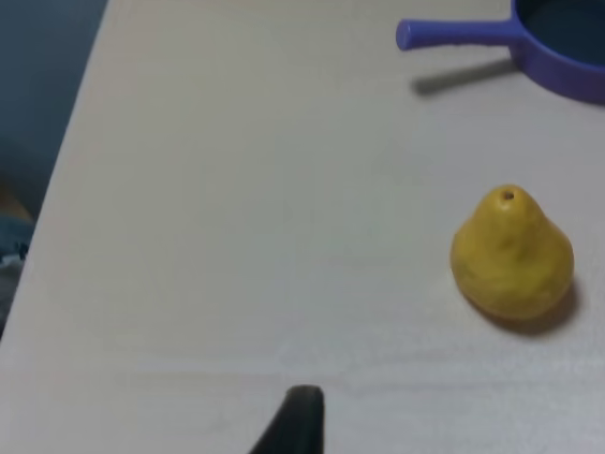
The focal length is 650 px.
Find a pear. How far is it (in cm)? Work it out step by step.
Position in the image: (511, 257)
Edge pixels: (470, 217), (556, 303)
Apparent size = √((556 − 470)² + (303 − 217)²) = 122 px
Actual size ≈ 6.8 cm
Distance from the camera = focal length × actual size / apparent size = 650 × 6.8 / 122 = 36.2 cm
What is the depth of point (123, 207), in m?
0.44
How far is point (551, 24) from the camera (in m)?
0.54
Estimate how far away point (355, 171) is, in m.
0.46
